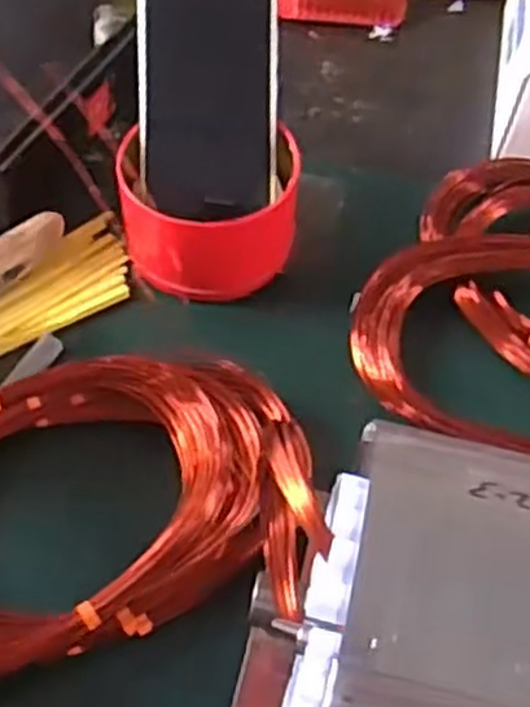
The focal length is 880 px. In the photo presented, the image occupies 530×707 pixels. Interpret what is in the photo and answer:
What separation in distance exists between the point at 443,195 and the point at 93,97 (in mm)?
233

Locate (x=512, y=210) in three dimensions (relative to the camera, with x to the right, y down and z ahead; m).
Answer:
(0.150, -0.087, 0.564)

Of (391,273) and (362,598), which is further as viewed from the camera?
(391,273)

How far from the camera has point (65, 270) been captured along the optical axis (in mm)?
537

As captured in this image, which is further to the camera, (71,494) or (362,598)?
(71,494)

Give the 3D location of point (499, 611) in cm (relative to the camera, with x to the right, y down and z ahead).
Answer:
(6.0, 6.7, 23.2)

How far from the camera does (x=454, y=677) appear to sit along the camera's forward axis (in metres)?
0.226

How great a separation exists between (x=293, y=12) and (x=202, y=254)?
0.263 m

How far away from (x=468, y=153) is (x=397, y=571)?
1.438 feet

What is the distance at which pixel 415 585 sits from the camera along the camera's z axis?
0.235 metres

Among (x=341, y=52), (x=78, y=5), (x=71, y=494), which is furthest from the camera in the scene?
(x=341, y=52)

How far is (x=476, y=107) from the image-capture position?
644mm

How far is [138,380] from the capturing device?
0.455 meters

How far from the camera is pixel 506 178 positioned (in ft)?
1.876

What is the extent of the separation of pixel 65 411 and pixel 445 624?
295 mm

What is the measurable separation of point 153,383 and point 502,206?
0.815 ft

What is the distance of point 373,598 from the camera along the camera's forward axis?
0.766 feet

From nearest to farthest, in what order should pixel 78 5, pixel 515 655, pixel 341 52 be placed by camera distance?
pixel 515 655 → pixel 78 5 → pixel 341 52

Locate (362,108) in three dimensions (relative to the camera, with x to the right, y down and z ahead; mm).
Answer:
(67, -174, 649)

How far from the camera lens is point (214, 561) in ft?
1.397

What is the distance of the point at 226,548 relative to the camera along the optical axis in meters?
0.427

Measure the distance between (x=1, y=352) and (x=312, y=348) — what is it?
183 millimetres
